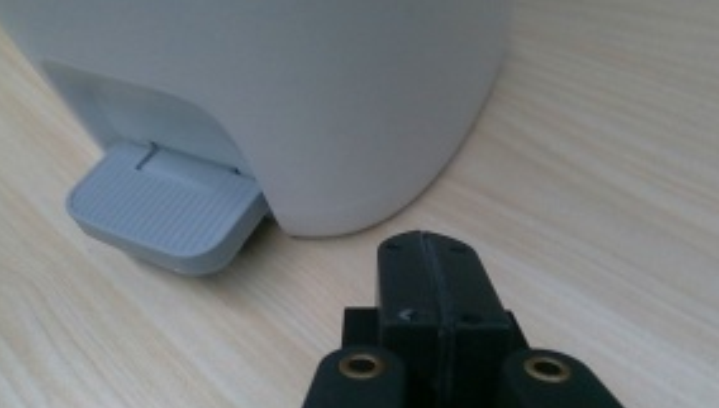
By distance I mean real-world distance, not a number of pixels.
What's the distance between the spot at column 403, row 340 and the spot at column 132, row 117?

roughly 14.8 centimetres

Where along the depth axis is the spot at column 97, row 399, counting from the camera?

roughly 17.9 centimetres

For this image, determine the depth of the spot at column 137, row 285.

roughly 20.6 centimetres

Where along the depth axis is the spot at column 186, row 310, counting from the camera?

roughly 19.8 centimetres

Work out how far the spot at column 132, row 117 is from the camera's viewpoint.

roughly 19.1 centimetres

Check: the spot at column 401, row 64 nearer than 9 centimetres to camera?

no

